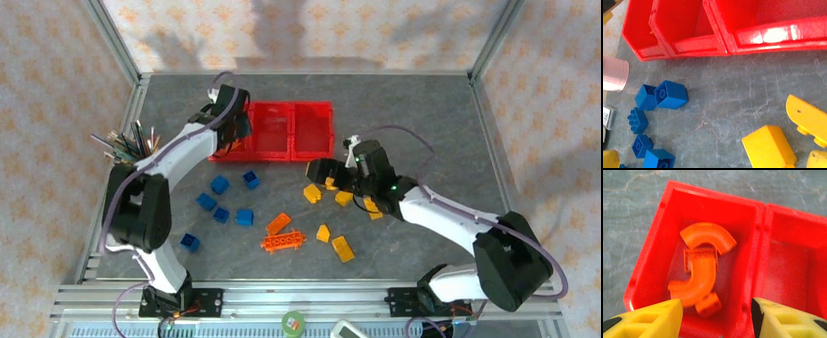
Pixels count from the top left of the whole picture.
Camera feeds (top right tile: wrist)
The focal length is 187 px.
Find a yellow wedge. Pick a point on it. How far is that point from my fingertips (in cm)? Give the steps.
Where the fingertips would meet: pixel (713, 159), depth ≈ 9.3 cm
Yellow wedge: pixel (768, 150), depth ≈ 16.9 cm
Ahead = object depth − fingertip depth = 16.9 − 9.3 = 7.6 cm
Right of the fingertips ≈ 5.0 cm
Down from the fingertips ≈ 2.1 cm
Straight-line distance = √(ahead² + right² + down²) = √(7.6² + 5.0² + 2.1²) = 9.3 cm
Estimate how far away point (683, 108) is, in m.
0.312
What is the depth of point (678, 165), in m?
0.294
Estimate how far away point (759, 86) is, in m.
0.224
